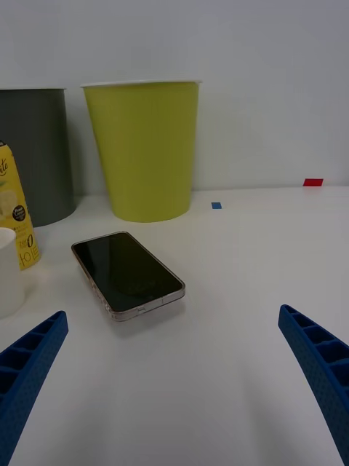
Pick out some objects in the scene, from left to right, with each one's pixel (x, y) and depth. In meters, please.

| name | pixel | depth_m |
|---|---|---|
| yellow drink carton | [14, 212] | 0.361 |
| dark gray bucket | [33, 122] | 0.450 |
| black smartphone | [129, 280] | 0.297 |
| yellow-green bucket | [145, 132] | 0.445 |

